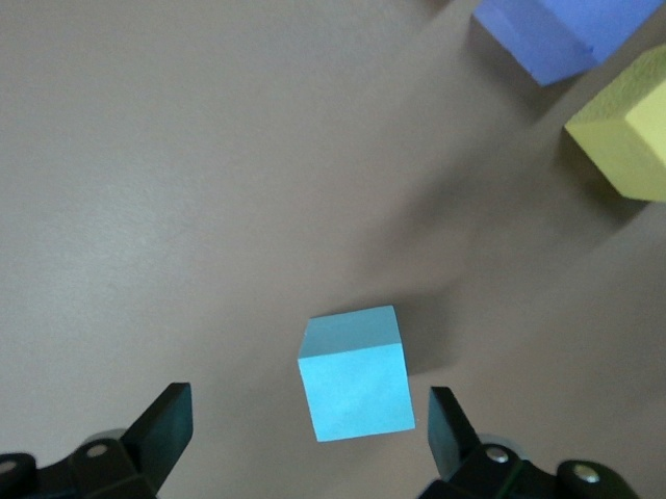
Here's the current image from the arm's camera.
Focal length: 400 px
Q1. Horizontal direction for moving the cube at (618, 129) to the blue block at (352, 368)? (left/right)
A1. Left

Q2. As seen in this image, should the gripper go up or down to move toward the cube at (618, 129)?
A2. Up

